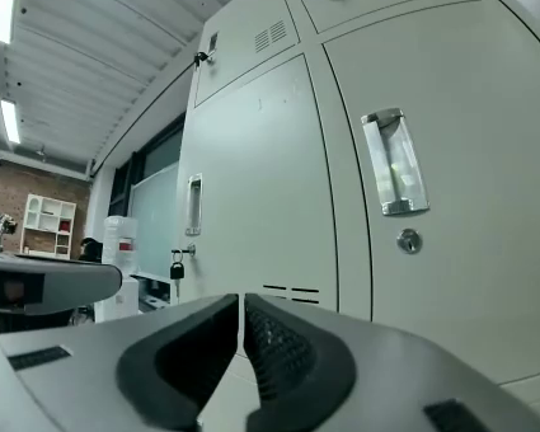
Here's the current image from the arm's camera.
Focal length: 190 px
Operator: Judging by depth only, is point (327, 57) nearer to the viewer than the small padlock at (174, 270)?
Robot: Yes.
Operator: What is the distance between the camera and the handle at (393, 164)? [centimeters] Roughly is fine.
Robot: 17cm.
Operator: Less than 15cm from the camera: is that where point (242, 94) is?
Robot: No.
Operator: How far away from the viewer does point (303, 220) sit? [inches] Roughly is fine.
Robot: 8in.
